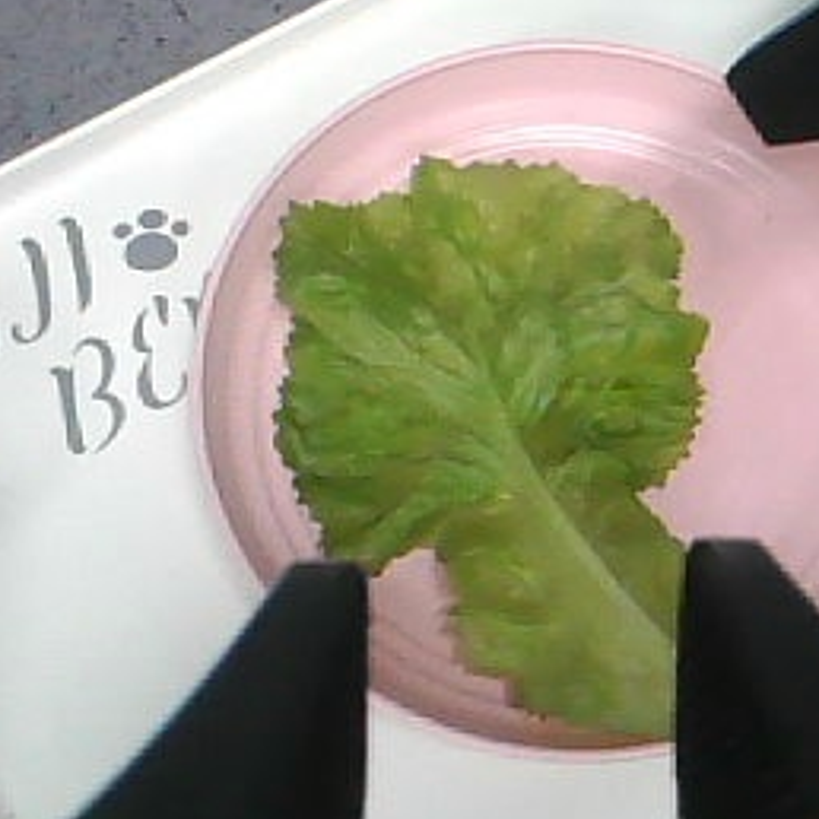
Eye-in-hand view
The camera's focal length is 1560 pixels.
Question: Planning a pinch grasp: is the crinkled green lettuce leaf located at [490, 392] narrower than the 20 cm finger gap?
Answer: Yep

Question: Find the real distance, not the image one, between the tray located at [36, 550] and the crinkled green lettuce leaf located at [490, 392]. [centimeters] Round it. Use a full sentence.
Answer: The distance from the tray located at [36, 550] to the crinkled green lettuce leaf located at [490, 392] is 12 cm.

